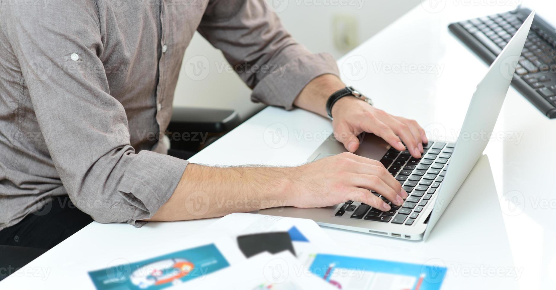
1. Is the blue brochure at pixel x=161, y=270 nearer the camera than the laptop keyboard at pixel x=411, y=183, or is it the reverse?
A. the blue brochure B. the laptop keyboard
A.
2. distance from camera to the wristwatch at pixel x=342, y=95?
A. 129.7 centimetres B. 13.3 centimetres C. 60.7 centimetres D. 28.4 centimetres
A.
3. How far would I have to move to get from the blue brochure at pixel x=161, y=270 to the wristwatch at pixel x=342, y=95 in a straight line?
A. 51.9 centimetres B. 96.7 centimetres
A.
